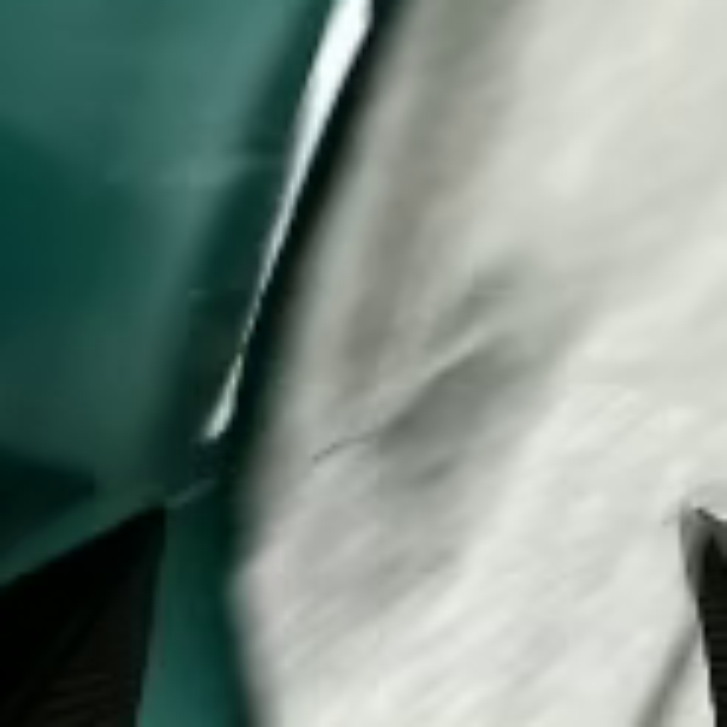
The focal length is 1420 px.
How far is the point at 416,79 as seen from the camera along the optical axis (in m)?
0.174

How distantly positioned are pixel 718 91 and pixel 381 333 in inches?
2.75

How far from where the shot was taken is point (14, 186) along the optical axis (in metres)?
0.147

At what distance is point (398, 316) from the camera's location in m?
0.189

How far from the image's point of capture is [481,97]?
18.1 cm

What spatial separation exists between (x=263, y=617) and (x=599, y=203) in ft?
0.250

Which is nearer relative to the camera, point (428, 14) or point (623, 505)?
point (428, 14)

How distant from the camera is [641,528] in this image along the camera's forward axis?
253mm

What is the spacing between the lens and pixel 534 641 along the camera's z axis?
24.3cm

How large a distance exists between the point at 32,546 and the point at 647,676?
0.499ft

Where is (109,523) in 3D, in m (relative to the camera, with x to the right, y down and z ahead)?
(-0.030, 0.019, 0.172)

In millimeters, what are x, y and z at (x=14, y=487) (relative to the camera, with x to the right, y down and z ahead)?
(-39, 14, 161)

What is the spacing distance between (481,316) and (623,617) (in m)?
0.088

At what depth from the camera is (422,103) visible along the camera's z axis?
6.93 inches

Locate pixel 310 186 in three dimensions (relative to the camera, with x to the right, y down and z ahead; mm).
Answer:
(-6, -22, 173)

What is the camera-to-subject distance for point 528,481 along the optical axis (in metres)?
0.223

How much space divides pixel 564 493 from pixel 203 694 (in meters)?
0.069

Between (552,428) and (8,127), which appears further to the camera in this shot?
(552,428)

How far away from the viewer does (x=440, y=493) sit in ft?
0.686
